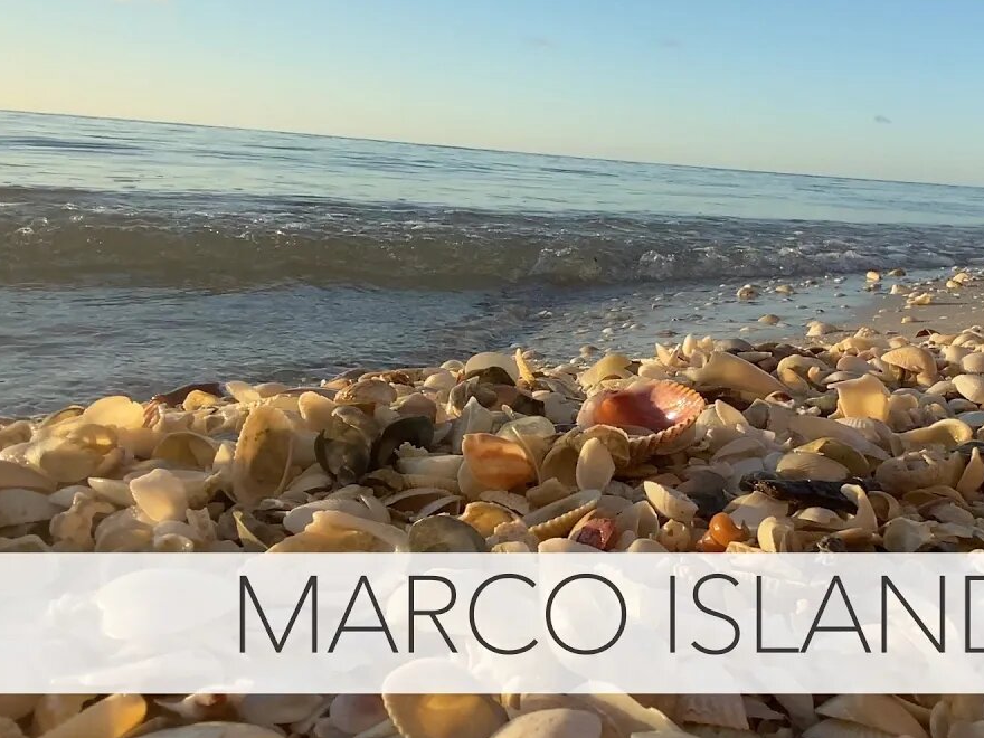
The orange scallop shell at [644, 413] appears at a camera distance of 528 millimeters.
Measured in 3D, the distance from the orange scallop shell at [644, 413] to the point at [850, 632] is 189 millimeters.
Along the camera's viewing axis, the point at [850, 632] is 361 millimeters out.
Of the pair the point at [541, 479] and the point at [574, 649], the one farther out is the point at [541, 479].
Measured point to point, the point at [574, 649] and the point at [541, 479] are 127 millimeters apart.
The distance between the lens and the point at [937, 646] is 355 millimeters.
